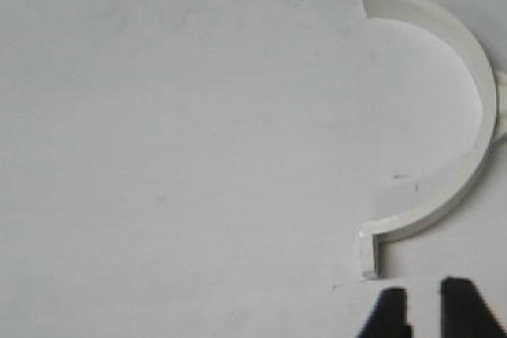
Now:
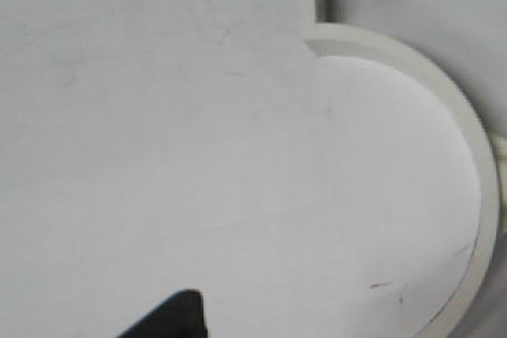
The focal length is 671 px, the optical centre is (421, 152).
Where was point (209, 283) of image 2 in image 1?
[270, 169]
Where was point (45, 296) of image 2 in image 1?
[144, 172]
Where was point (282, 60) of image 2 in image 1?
[340, 19]
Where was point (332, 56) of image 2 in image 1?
[378, 18]
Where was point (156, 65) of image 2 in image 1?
[247, 17]
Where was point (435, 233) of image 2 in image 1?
[445, 142]
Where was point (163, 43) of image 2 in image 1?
[254, 3]
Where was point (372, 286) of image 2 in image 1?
[394, 178]
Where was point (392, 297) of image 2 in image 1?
[409, 186]
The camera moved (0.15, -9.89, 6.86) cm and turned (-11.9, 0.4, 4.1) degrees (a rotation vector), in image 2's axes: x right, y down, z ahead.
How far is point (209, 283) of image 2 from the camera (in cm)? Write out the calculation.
Same point in image 1: (270, 169)
Lens distortion: small
With the camera's turn undone = (270, 169) rotated by (11.9, -0.4, -4.1) degrees = (259, 40)
Parallax in y = 40 - 283 = -243 px
Pixels from centre = 40 - 152 = -112 px
Depth = (focal length · move down - pixels from centre · move ahead) / parallax = (671 · (-9.89) - (-112) · 6.86) / (-243) = (-6636.19 - (-768.32)) / (-243) = -5867.87 / (-243) = 24.1 cm
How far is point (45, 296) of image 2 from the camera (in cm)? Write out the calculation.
Same point in image 1: (144, 172)
Lens distortion: small
With the camera's turn undone = (144, 172) rotated by (11.9, -0.4, -4.1) degrees = (132, 52)
Parallax in y = 52 - 296 = -244 px
Pixels from centre = 52 - 152 = -100 px
Depth = (focal length · move down - pixels from centre · move ahead) / parallax = (671 · (-9.89) - (-100) · 6.86) / (-244) = (-6636.19 - (-686)) / (-244) = -5950.19 / (-244) = 24.4 cm
